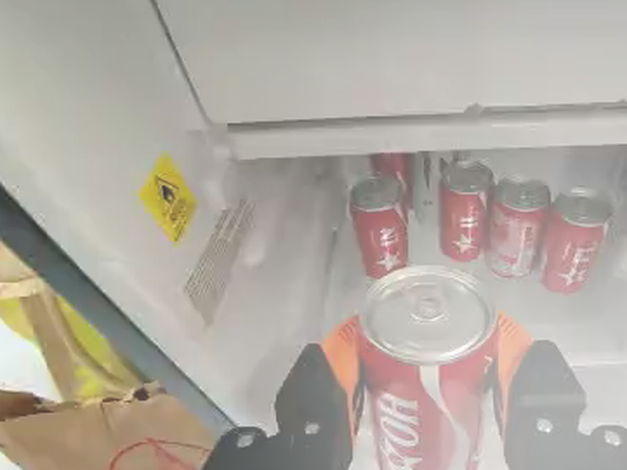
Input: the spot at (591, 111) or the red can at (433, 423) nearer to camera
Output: The red can at (433, 423) is closest.
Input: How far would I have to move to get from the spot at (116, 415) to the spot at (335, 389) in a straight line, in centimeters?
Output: That's roughly 47.2 centimetres.
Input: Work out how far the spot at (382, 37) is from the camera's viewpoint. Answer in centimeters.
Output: It's 18.0 centimetres away.
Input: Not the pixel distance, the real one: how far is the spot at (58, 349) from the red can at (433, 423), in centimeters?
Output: approx 85.4 centimetres
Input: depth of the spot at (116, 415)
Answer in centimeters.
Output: Looks like 52.9 centimetres.
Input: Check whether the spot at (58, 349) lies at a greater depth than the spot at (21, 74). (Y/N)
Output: Y.
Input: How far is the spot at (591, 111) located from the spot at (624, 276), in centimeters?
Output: Just about 27.4 centimetres.
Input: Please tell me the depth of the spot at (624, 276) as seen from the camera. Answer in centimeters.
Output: Maybe 36.6 centimetres.
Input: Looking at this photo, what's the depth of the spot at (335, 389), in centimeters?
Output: Depth: 14.1 centimetres.
